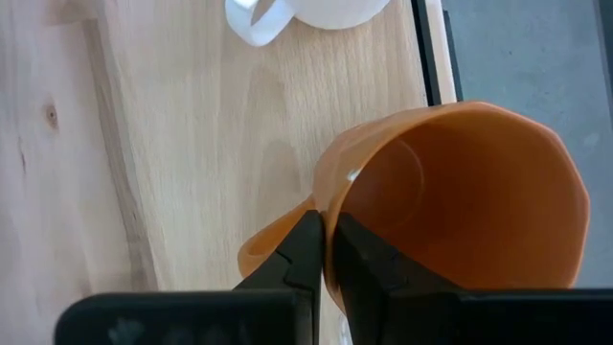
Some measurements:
The distance between the camera and the spot at (x=66, y=65) comes out to 0.239 meters.
The distance between the lens and the orange mug at (x=460, y=205) is 0.149 meters.
The nearer to the camera, of the spot at (x=296, y=141) and the spot at (x=448, y=15), is the spot at (x=296, y=141).
Between the spot at (x=16, y=33) and the spot at (x=181, y=148), the object deeper in the scene is the spot at (x=16, y=33).
From the lens, the spot at (x=260, y=106) is about 0.203 meters away.
